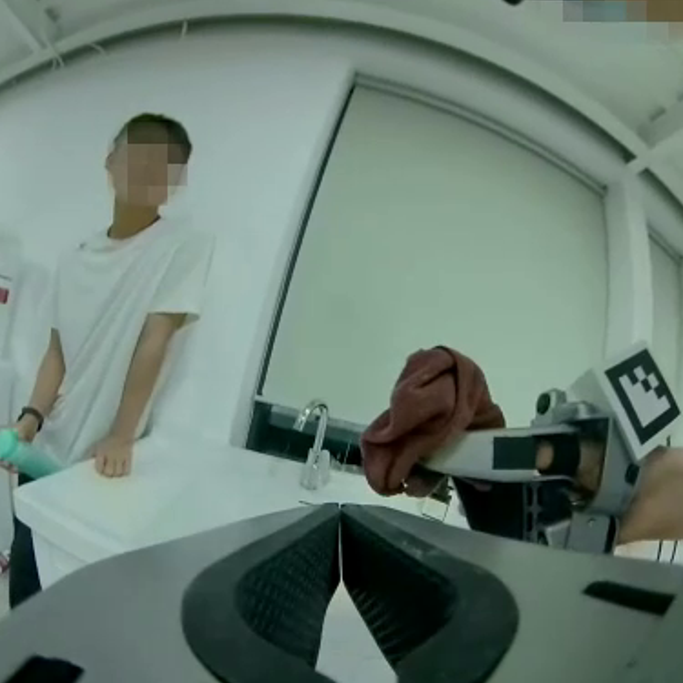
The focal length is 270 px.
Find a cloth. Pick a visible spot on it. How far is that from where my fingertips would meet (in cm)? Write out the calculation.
Where the fingertips would meet: at (350, 501), depth ≈ 11.0 cm
Cloth: at (432, 419), depth ≈ 15.5 cm
Forward = object depth − fingertip depth = 15.5 − 11.0 = 4.5 cm
Right of the fingertips ≈ 5.1 cm
Down from the fingertips ≈ -2.7 cm
Distance = √(forward² + right² + down²) = √(4.5² + 5.1² + (-2.7)²) = 7.3 cm
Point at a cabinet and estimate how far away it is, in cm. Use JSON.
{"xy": [137, 496], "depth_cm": 46.0}
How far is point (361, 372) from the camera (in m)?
0.97
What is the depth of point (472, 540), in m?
0.07
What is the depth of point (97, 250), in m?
0.51
